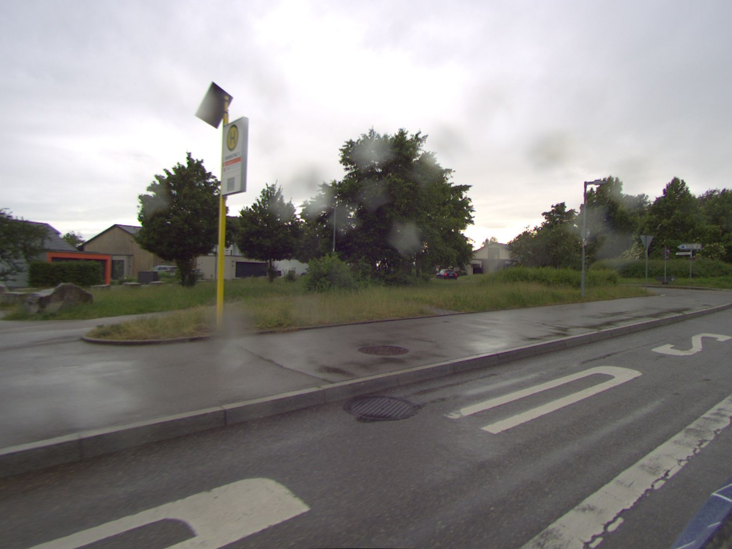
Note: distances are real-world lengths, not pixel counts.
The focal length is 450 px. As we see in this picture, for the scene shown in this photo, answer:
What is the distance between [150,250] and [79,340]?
1690cm

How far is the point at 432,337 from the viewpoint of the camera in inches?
324

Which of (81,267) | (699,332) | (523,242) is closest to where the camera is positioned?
(699,332)

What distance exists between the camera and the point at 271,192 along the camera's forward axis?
32880mm

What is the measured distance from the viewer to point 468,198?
32906 mm

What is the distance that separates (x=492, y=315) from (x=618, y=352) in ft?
12.3

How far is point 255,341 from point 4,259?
105ft

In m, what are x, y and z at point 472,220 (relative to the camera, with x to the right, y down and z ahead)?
(8.34, -4.08, 35.52)

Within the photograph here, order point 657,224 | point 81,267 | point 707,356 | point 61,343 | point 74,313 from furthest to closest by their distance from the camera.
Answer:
1. point 657,224
2. point 81,267
3. point 74,313
4. point 707,356
5. point 61,343

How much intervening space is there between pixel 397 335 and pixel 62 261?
28023mm

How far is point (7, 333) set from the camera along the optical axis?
26.6ft

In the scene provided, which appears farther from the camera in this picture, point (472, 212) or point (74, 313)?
point (472, 212)

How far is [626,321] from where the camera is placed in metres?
11.1

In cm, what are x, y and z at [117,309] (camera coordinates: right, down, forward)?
(-697, 94, 1269)

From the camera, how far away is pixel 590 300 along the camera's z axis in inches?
681

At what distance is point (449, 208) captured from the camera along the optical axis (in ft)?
97.0

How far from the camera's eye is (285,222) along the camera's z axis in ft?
106

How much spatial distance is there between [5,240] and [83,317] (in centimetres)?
2336

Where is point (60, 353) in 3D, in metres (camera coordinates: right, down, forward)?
(-4.13, 1.03, 6.12)

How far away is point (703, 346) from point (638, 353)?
2.09 metres

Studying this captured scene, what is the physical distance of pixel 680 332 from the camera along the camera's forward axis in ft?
35.5

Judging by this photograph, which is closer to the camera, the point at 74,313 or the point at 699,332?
the point at 699,332

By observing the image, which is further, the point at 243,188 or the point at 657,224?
the point at 657,224
